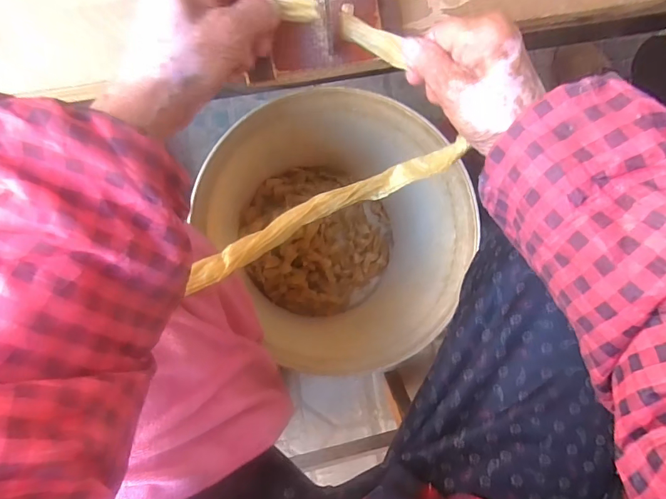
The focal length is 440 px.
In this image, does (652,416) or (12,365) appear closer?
(12,365)

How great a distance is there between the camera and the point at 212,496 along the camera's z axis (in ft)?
1.043

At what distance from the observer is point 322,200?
33.6cm

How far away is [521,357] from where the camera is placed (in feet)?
1.046

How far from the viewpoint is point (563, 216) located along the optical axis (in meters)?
0.230

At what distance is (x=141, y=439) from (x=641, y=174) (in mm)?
343

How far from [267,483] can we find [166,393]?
10.8 centimetres

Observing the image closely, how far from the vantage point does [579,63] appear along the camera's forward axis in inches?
31.88

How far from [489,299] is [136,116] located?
0.275 m

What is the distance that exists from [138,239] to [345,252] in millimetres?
570

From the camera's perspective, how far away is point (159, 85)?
22.9 cm

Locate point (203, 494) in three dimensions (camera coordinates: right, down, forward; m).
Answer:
(-0.093, 0.177, 0.315)

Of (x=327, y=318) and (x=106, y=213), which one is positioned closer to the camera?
(x=106, y=213)

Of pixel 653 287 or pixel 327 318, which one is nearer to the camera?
pixel 653 287

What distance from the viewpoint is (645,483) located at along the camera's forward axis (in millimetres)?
224

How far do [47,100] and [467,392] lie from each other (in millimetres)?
317

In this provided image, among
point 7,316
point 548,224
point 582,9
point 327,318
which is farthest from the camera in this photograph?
point 327,318

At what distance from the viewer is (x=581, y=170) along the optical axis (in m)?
0.226

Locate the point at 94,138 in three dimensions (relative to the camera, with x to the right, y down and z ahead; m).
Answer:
(-0.107, -0.050, 0.195)

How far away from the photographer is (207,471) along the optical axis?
321mm

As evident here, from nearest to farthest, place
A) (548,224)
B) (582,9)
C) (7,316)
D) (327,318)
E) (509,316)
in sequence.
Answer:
(7,316) < (548,224) < (509,316) < (582,9) < (327,318)

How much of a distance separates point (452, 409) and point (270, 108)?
1.107 feet

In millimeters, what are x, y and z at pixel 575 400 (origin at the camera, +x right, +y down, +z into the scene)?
(171, 107, 307)
